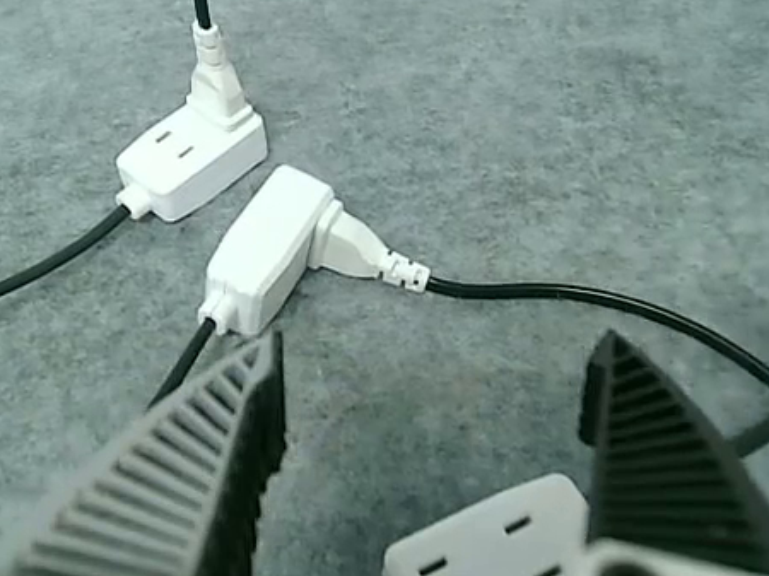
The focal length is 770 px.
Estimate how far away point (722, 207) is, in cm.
26.7
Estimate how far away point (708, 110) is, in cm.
30.2
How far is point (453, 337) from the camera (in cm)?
23.4
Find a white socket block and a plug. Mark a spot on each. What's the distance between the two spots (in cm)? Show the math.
White socket block: pixel (493, 566), depth ~ 16.9 cm
Plug: pixel (207, 144), depth ~ 27.1 cm
Difference across the image ~ 13.2 cm
Depth difference = 27.1 - 16.9 = 10.2 cm
Straight-line distance = sqrt(difference across the image**2 + depth difference**2) = sqrt(13.2**2 + 10.2**2) = 16.7 cm
